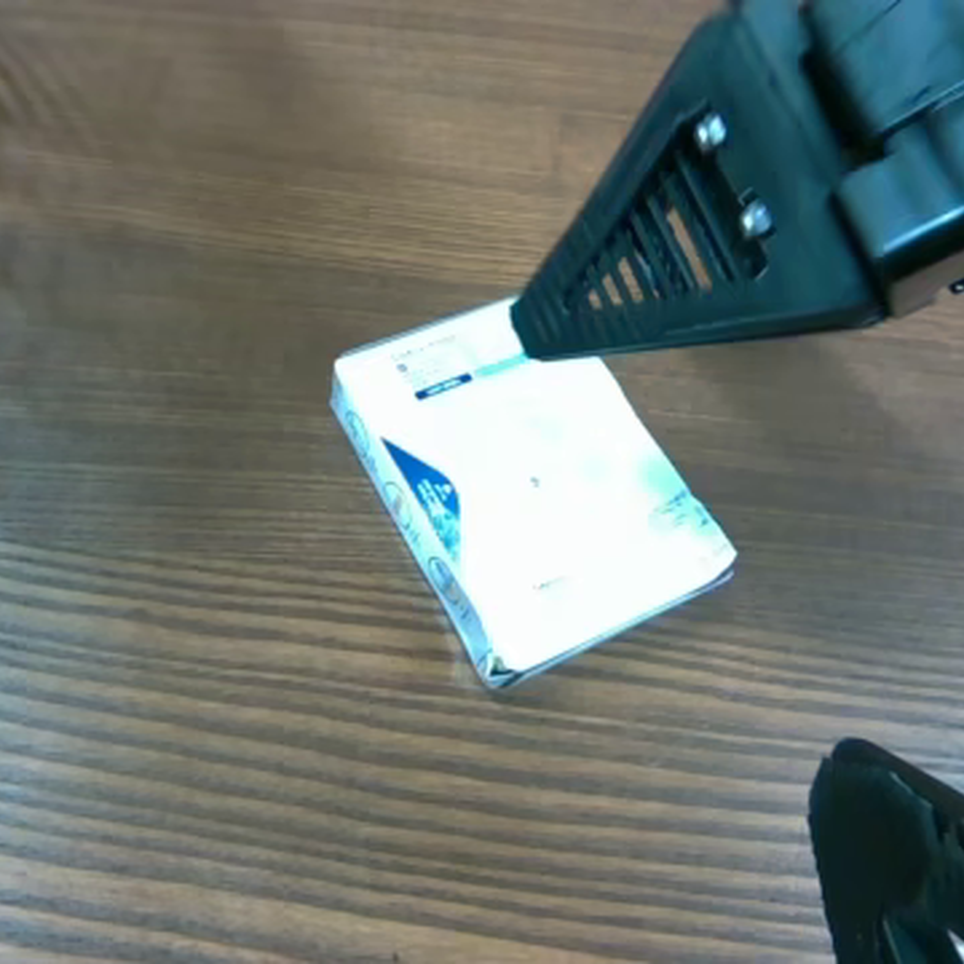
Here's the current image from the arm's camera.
What does the white box measure across (centimetres)? Answer: 8.1 cm
How far is the white box from where the picture was taken (centimetres)? Answer: 24.6 cm
